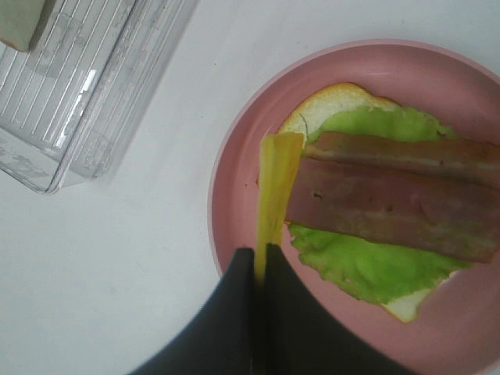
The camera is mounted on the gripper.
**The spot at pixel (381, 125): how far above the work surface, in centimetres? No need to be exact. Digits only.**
3

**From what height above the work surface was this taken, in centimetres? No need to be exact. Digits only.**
27

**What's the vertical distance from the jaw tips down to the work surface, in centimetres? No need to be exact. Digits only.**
16

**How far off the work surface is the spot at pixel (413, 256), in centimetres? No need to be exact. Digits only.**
3

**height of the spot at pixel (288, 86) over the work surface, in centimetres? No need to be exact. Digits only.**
2

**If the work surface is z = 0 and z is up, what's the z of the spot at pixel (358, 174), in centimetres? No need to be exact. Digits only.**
3

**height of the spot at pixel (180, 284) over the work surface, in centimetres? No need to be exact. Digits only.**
0

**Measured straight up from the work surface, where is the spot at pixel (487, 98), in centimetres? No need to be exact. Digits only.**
2

